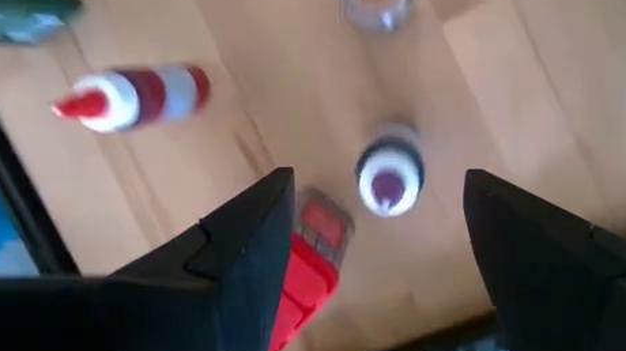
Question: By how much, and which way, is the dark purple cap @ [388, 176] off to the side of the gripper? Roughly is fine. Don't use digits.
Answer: ten millimetres right

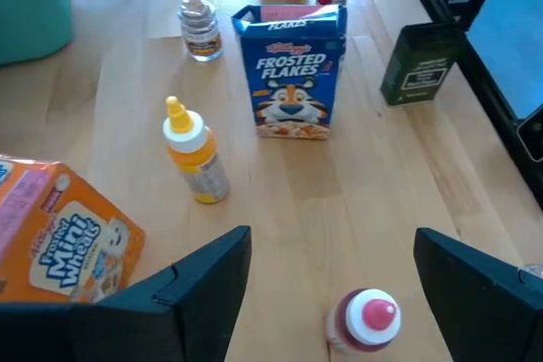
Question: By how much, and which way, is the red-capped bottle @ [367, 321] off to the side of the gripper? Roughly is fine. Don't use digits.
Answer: twenty-three millimetres right

